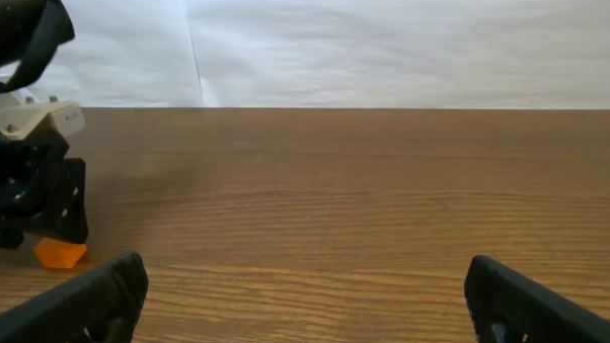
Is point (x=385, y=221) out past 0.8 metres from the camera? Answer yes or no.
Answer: No.
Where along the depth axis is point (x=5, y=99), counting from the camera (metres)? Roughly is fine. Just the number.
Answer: 0.26
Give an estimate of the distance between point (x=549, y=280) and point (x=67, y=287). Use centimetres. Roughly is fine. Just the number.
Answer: 36
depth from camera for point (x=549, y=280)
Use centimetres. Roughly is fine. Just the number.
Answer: 30
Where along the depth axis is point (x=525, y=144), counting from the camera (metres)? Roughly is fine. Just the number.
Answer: 0.51
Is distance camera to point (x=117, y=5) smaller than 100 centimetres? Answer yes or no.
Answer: Yes.
